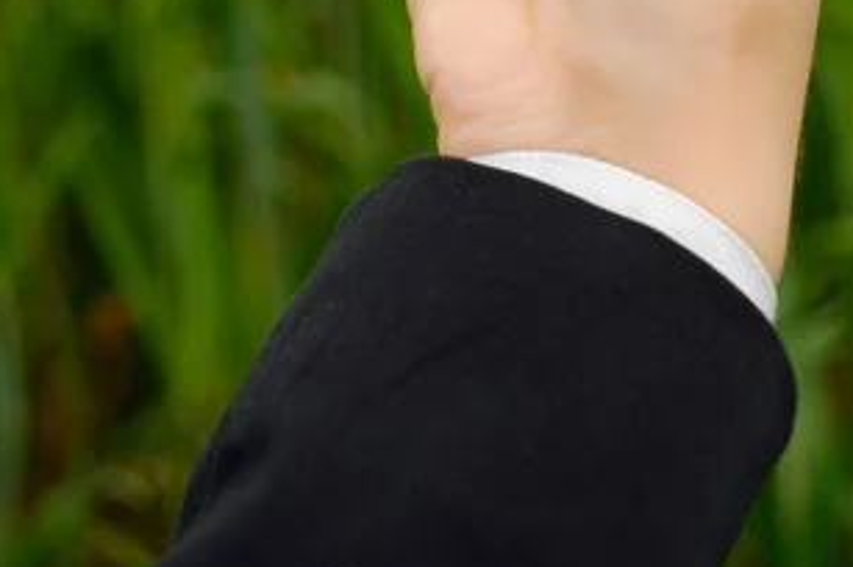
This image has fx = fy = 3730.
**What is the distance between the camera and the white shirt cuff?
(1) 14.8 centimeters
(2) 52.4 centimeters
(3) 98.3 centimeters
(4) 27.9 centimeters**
2

